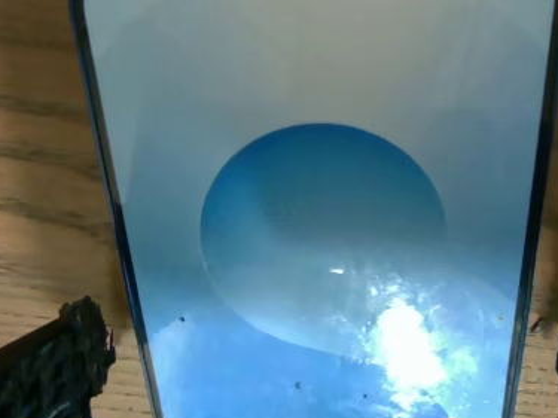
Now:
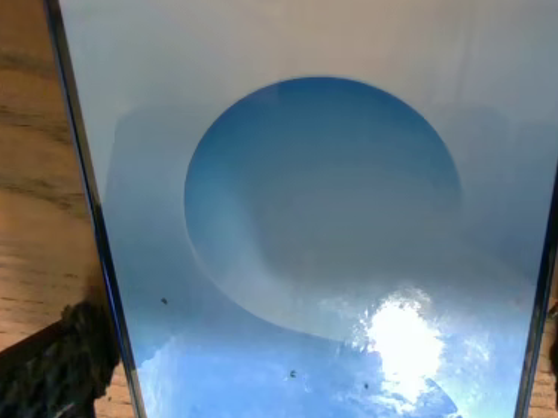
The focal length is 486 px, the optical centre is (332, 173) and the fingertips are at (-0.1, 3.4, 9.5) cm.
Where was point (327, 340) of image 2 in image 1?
[328, 354]
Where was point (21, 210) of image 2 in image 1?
[55, 238]
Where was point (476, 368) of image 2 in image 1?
[465, 379]
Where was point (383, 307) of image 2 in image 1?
[378, 323]
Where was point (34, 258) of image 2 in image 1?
[66, 280]
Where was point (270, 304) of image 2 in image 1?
[275, 321]
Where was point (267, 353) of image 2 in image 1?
[272, 366]
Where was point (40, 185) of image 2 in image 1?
[73, 216]
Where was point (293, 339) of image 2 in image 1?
[297, 353]
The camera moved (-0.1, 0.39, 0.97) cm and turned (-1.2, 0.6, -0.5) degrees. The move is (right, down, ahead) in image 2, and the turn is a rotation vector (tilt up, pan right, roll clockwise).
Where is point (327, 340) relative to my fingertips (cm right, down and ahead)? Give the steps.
Same point in image 1: (328, 354)
Lens distortion: small
With the camera's turn undone = (328, 354) rotated by (1.2, -0.6, 0.5) degrees = (321, 342)
Disparity in x = 321 − 327 = -6 px, too small to triangulate
Estimated depth ≈ 8.5 cm
Right of the camera = (x − centre x) × depth / focal length = (327 − 332) × 8.5 / 486 = -0.1 cm
Down from the camera = (y − centre y) × depth / focal length = (340 − 173) × 8.5 / 486 = 2.9 cm
From the fingertips = (right, down, depth) − fingertips = (-0.1, 2.9, 8.5) − (-0.1, 3.4, 9.5) = (0.0, -0.5, -1.0) cm
If I closed now, would that point be between the fingertips? yes
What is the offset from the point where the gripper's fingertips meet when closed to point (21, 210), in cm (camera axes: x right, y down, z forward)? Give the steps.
Same point in image 1: (55, 238)
Lens distortion: small
With the camera's turn undone = (55, 238) rotated by (1.2, -0.6, 0.5) degrees = (48, 226)
Disparity in x = 48 − 21 = 27 px
Pixels from centre = 48 − 332 = -284 px
Depth = (focal length × move right − pixels from centre × move ahead) / disparity = (486 × (-0.1) − (-284) × 0.97) / 27 = (-48.6 − (-275.48)) / 27 = 226.88 / 27 = 8.4 cm
Right of the camera = (x − centre x) × depth / focal length = (21 − 332) × 8.4 / 486 = -5.4 cm
Down from the camera = (y − centre y) × depth / focal length = (210 − 173) × 8.4 / 486 = 0.6 cm
From the fingertips = (right, down, depth) − fingertips = (-5.4, 0.6, 8.4) − (-0.1, 3.4, 9.5) = (-5.3, -2.8, -1.1) cm
If I closed now, would that point be between the fingertips? no
